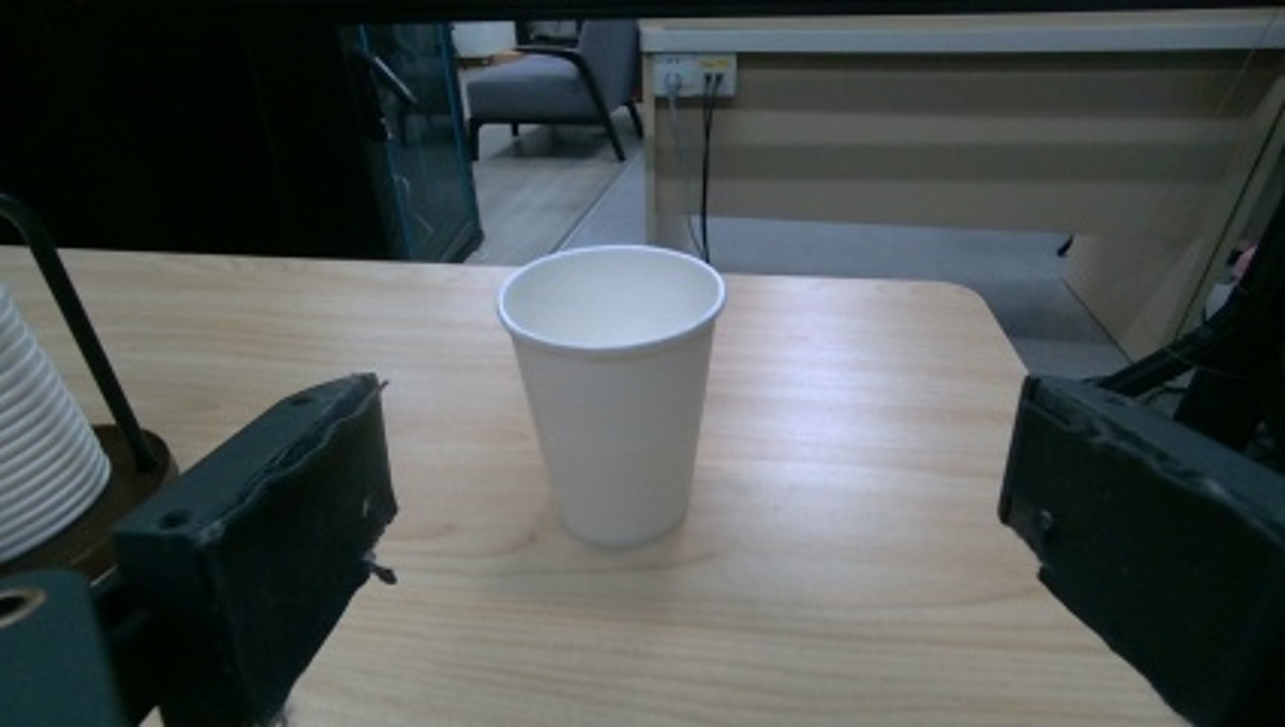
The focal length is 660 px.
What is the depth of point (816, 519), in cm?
24.9
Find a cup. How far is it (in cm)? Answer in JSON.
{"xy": [613, 395], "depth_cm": 19.5}
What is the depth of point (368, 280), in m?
0.454
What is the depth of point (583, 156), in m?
3.352
